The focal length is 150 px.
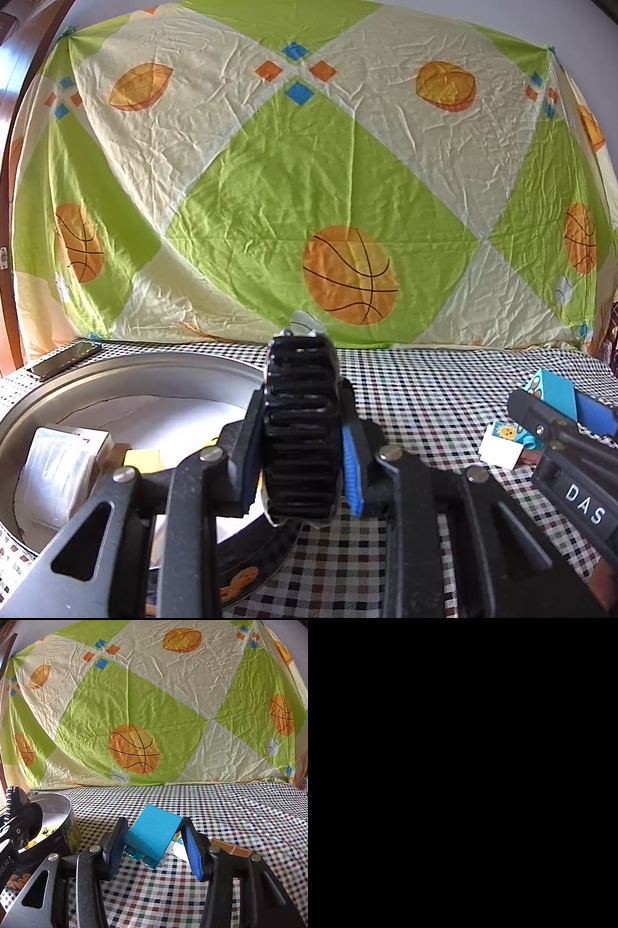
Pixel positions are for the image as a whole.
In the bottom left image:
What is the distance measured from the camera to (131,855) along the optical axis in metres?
0.09

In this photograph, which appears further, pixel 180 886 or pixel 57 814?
pixel 57 814

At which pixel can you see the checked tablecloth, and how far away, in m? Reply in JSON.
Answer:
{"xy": [234, 809], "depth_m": 0.305}

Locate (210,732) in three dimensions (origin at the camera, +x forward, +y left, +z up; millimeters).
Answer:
(403, -167, 126)

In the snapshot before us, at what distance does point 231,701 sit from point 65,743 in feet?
1.87

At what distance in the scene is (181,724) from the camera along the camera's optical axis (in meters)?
0.40

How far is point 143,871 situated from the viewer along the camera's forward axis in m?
0.17

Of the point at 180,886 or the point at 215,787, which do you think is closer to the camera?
the point at 180,886

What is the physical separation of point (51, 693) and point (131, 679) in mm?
312

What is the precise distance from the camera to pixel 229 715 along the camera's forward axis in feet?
1.24

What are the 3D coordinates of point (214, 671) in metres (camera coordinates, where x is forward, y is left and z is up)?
(0.342, -0.188, 0.324)

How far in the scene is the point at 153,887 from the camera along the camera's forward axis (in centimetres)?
14.5

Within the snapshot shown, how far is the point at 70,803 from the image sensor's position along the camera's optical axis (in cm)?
24.7

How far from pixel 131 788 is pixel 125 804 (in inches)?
4.20

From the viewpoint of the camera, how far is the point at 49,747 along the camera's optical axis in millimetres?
463

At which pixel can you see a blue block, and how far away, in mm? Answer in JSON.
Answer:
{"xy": [153, 837], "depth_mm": 95}

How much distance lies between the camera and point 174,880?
0.15 m

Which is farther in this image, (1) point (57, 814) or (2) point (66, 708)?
(2) point (66, 708)

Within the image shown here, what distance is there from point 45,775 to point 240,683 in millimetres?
805
